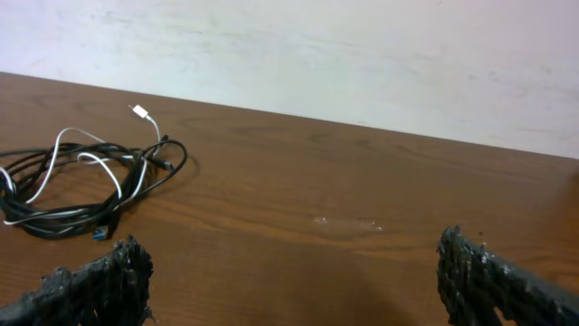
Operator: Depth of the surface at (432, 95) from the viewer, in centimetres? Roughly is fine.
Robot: 57cm
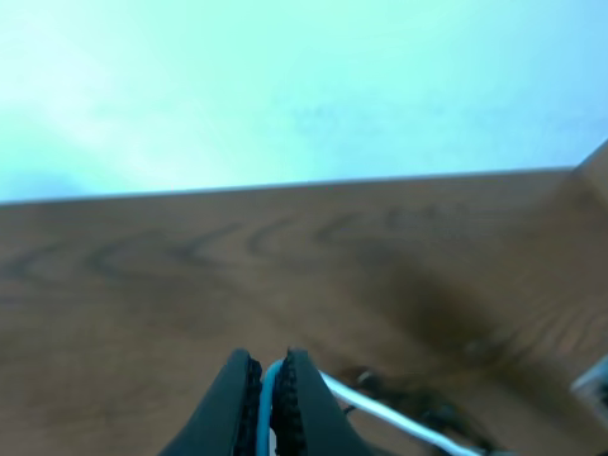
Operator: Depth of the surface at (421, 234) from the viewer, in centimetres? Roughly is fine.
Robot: 68cm
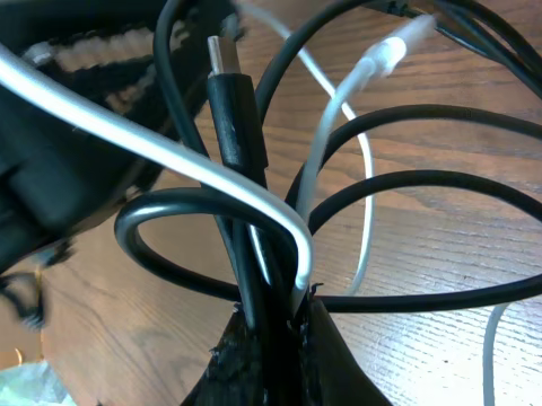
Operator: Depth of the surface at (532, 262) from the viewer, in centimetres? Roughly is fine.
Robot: 18cm
